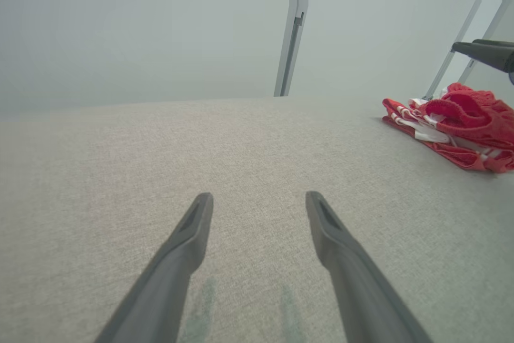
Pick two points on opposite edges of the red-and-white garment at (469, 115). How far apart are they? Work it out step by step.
Physical size: about 10.8 cm
Opposite edges: (445, 157), (484, 91)
Size in pixels = sqrt((484 - 445)^2 + (157 - 91)^2) = 77 px
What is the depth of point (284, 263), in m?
0.157
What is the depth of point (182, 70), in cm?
61.7
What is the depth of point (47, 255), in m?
0.136
